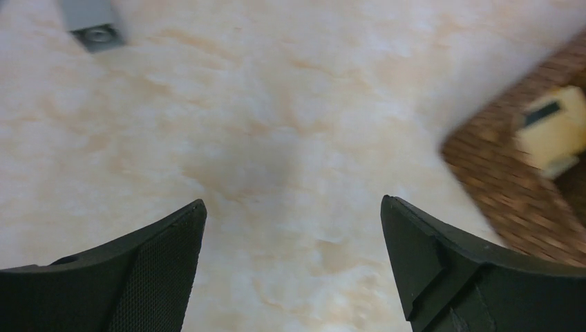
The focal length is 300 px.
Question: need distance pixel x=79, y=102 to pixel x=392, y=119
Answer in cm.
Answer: 26

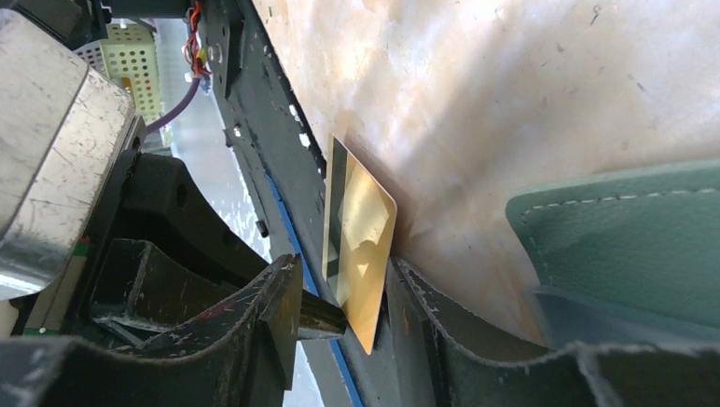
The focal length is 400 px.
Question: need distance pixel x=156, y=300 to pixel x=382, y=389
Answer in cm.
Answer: 11

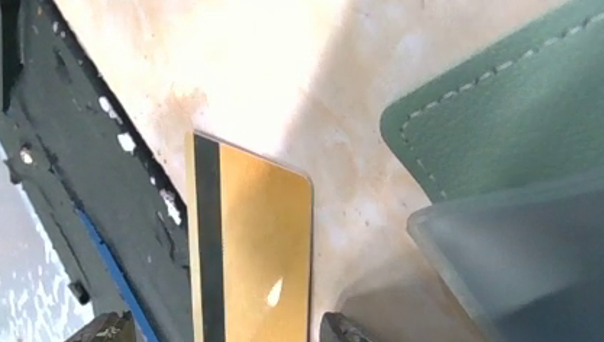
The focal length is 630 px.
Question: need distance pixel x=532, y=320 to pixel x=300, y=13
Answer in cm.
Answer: 8

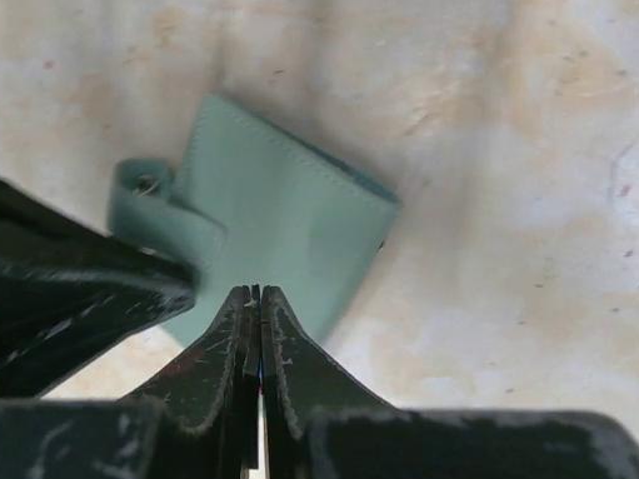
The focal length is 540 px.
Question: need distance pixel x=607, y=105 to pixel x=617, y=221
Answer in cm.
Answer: 3

